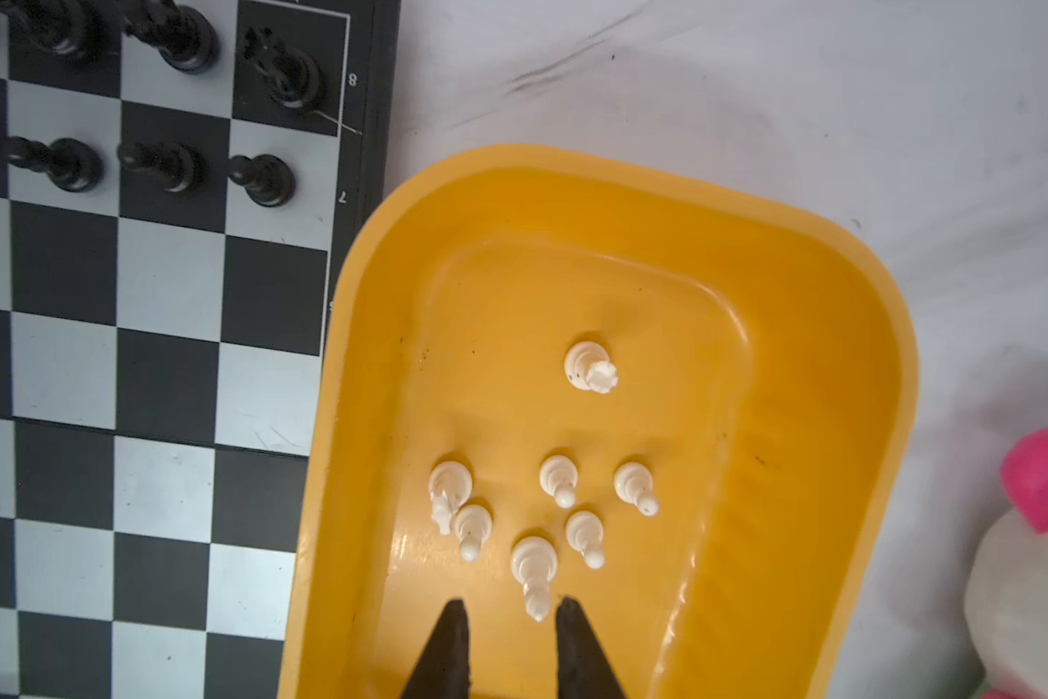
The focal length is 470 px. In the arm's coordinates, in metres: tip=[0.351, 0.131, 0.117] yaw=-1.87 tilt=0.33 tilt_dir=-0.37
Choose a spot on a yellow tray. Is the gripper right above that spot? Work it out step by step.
Yellow tray: at (903, 365)
Where the gripper would land: (497, 450)
Offset right in the image ≈ 0.111 m
Offset up in the image ≈ 0.043 m
Image right, in the arm's axes = (cos(yaw), sin(yaw)) = (cos(-1.87), sin(-1.87)) = (-0.295, -0.956)
Image up, in the arm's axes = (-sin(yaw), cos(yaw)) = (0.956, -0.295)
Move = offset right · image right + offset up · image up = 0.111 · (-0.295, -0.956) + 0.043 · (0.956, -0.295) = (0.008, -0.119) m
Target = tip + move = (0.351, 0.131) + (0.008, -0.119) = (0.359, 0.012) m
Distance to move = √(0.008² + (-0.119)²) = 0.119 m
Lined up (within 0.02 m)? 0.119 ≥ 0.02, so no
